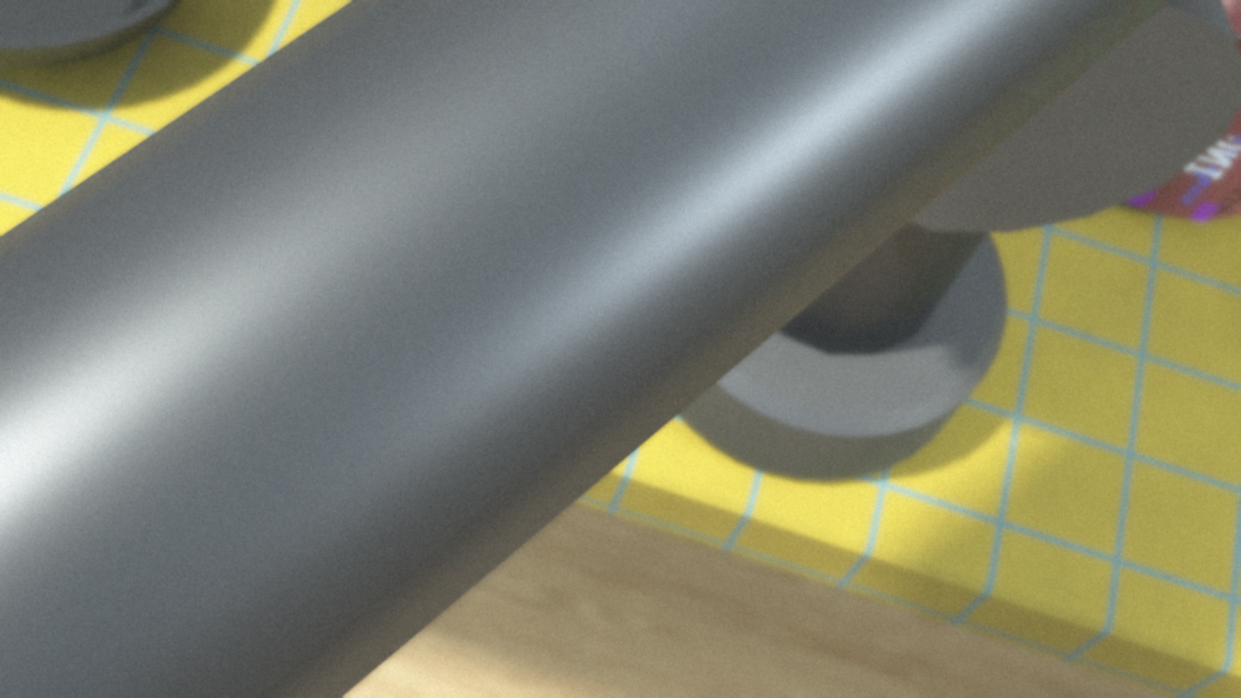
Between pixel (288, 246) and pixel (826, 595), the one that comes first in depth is pixel (288, 246).
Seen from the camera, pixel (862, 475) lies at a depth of 40.7cm.
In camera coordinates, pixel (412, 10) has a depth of 15.0cm.
